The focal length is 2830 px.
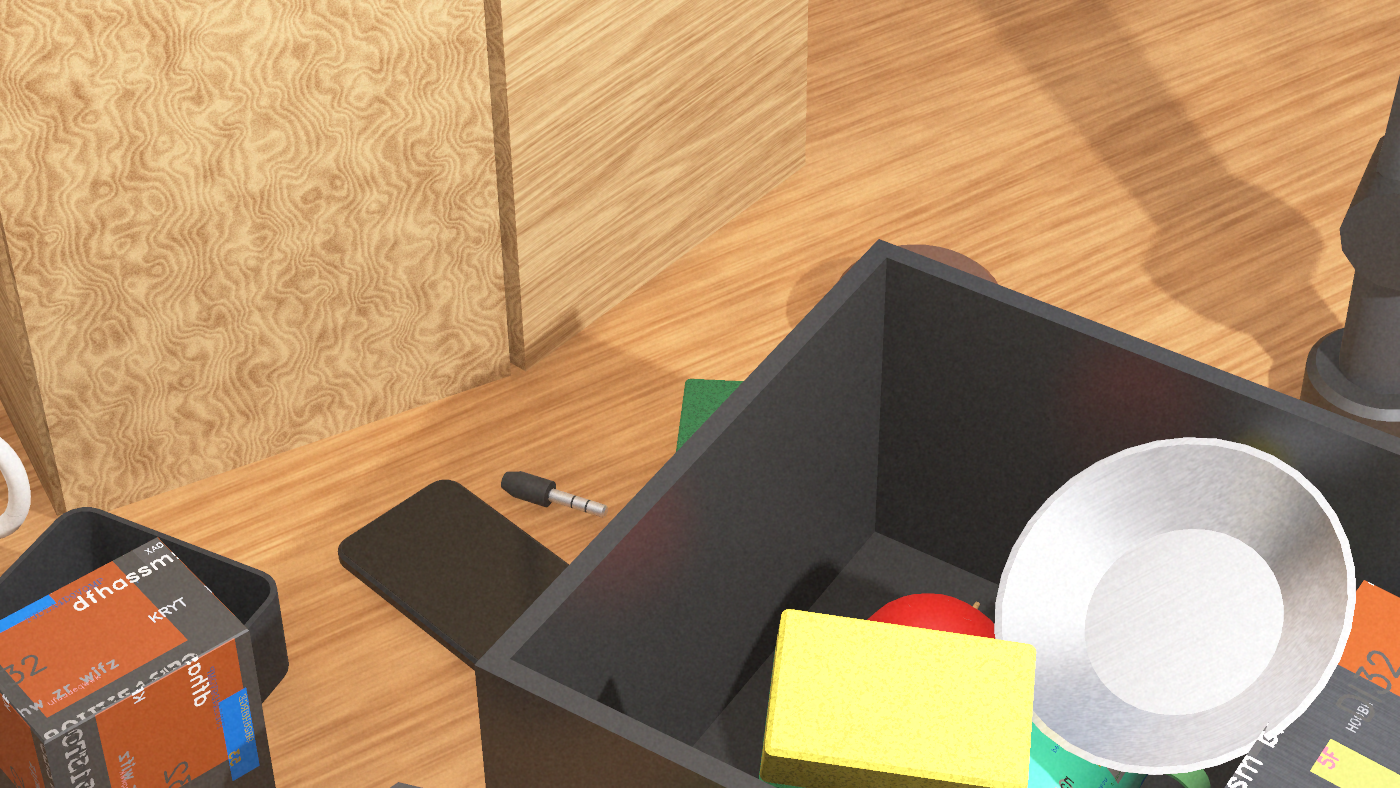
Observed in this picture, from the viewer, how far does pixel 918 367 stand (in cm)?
125.9

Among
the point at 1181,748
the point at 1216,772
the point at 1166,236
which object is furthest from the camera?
the point at 1166,236

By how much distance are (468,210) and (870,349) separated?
222 millimetres

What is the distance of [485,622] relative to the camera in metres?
1.29

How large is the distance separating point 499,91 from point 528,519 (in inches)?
8.06

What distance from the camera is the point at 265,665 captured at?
125.9 cm

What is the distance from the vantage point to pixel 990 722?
105.2 cm

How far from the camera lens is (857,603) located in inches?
51.42

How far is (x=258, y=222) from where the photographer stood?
1298 mm

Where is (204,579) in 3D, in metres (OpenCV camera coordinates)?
(-0.225, 0.084, 1.281)

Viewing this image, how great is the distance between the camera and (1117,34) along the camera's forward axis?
1.65 metres

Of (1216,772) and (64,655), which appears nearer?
(64,655)

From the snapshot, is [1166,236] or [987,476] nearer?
[987,476]

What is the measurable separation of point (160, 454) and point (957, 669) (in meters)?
0.47

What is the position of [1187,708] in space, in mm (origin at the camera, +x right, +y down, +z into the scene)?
(187, 121, 1086)

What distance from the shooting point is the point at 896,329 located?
4.111 feet

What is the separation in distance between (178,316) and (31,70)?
0.522ft
